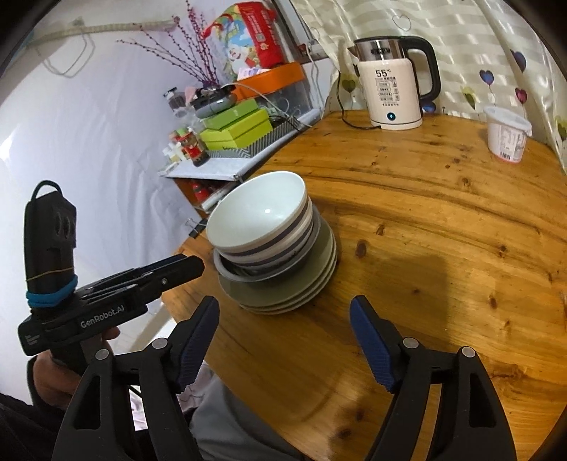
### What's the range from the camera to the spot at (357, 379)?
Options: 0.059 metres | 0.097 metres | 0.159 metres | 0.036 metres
0.159 metres

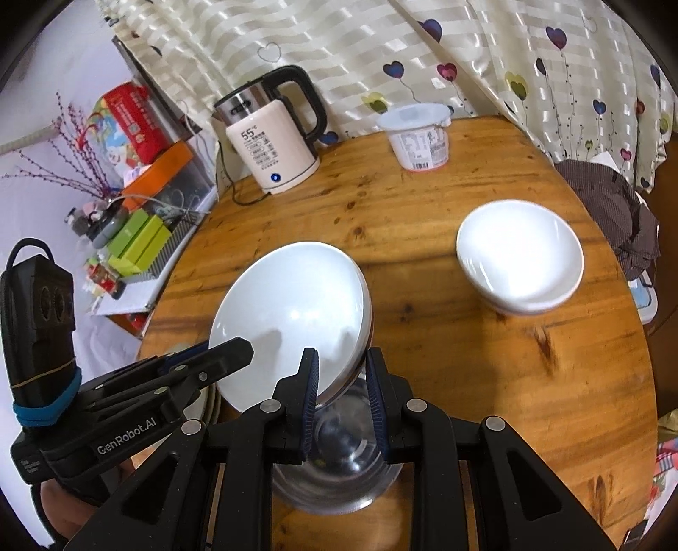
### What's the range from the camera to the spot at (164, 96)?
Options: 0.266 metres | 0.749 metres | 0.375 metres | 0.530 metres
0.530 metres

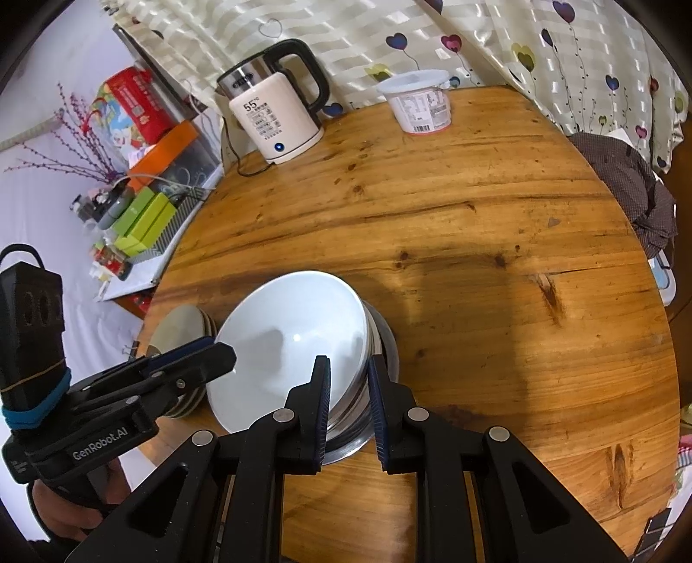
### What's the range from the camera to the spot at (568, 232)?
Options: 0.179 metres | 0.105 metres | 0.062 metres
0.179 metres

